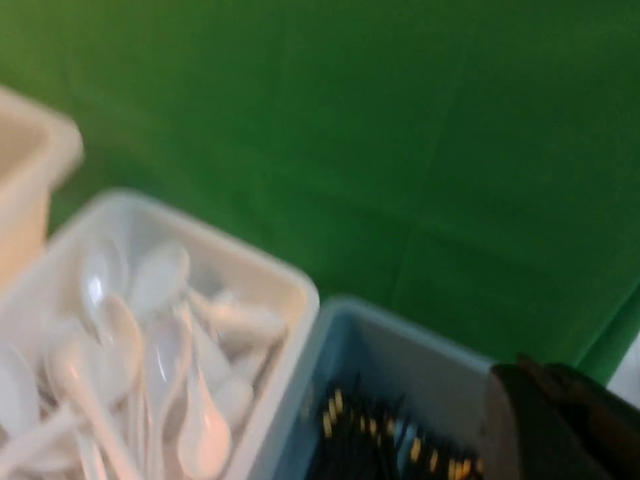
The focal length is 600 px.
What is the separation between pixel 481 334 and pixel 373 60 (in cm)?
25.7

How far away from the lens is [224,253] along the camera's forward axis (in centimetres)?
57.8

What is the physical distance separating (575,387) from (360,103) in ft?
1.220

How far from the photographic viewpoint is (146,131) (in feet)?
1.765

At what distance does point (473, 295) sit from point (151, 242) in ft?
1.018

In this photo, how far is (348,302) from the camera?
0.566 meters

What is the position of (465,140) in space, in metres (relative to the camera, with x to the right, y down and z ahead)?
(0.104, -0.071, 0.435)

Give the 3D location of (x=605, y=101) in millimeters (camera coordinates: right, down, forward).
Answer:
(177, -87, 384)

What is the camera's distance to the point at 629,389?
798 mm

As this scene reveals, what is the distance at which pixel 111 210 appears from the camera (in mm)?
570

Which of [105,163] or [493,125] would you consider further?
[105,163]

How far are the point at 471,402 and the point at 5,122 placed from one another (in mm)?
504

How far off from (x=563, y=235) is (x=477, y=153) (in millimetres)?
90

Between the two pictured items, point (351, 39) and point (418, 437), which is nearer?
point (351, 39)

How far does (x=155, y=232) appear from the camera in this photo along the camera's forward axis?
59.0 cm

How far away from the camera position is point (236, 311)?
1.906 feet

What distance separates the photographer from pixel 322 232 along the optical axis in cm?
53.4

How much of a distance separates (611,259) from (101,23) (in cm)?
43.2

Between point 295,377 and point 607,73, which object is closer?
point 607,73

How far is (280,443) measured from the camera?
46.6 centimetres

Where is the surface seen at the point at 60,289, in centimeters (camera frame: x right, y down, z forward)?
(-21.8, 4.1, 50.6)
